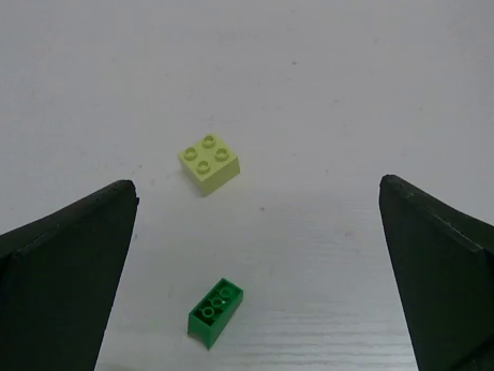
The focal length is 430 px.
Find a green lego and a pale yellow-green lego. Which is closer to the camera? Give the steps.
Green lego: pixel (213, 311), depth: about 23.2 cm
Pale yellow-green lego: pixel (209, 161), depth: about 29.8 cm
Compare the depths: 23.2 < 29.8
Closer to the camera: green lego
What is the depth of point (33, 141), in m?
0.34
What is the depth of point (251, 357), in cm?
23.0
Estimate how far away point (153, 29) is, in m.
0.43
